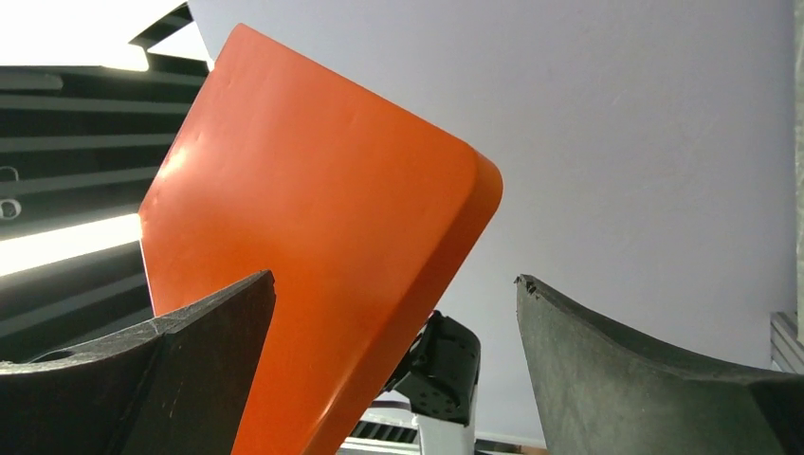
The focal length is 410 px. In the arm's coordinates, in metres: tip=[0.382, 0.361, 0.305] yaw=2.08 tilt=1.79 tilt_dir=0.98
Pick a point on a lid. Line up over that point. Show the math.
Lid: pixel (313, 265)
Spot straight below the gripper: (413, 276)
Gap right in the image ≈ 0.009 m (measured in the arm's xy plane; from this camera angle, the point appears left of the landing spot)
Gap up in the image ≈ -0.006 m (measured in the arm's xy plane; from this camera angle, the point appears above the landing spot)
Image right, in the arm's axes = (cos(yaw), sin(yaw)) = (cos(2.08), sin(2.08)) = (-0.487, 0.873)
Image up, in the arm's axes = (-sin(yaw), cos(yaw)) = (-0.873, -0.487)
Move = gap right · image right + gap up · image up = 0.009 · (-0.487, 0.873) + (-0.006) · (-0.873, -0.487) = (0.001, 0.011) m
New position = tip + move = (0.382, 0.361) + (0.001, 0.011) = (0.383, 0.372) m
Length of the move = √(0.001² + 0.011²) = 0.011 m
Lined up before moving (within 0.02 m)? 0.011 < 0.02, so yes
